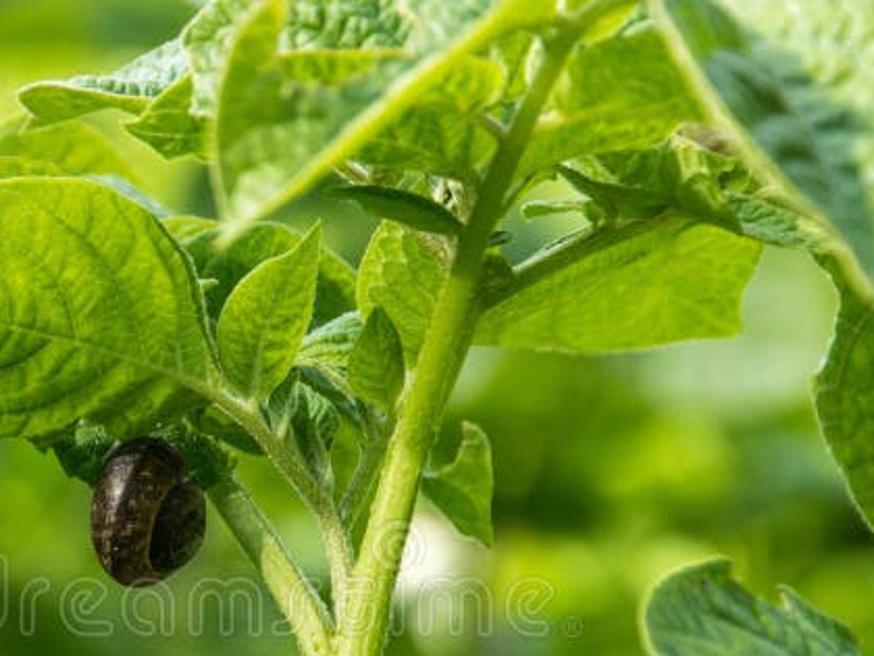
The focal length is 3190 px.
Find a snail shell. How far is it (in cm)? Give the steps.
Position in the image: (146, 513)
Edge pixels: (142, 584), (150, 438)
Apparent size = √((150 - 142)² + (584 - 438)²) = 146 px
Physical size ≈ 1.9 cm
Distance = focal length · physical size / apparent size = 3190 · 1.9 / 146 = 41.5 cm
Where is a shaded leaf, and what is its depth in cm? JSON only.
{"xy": [26, 311], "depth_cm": 37.2}
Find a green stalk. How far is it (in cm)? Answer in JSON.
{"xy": [388, 563], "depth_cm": 37.4}
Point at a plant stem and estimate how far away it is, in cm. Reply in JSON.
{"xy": [277, 571], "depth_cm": 38.9}
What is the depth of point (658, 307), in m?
0.42
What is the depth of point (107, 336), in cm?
37.6
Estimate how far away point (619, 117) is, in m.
0.35
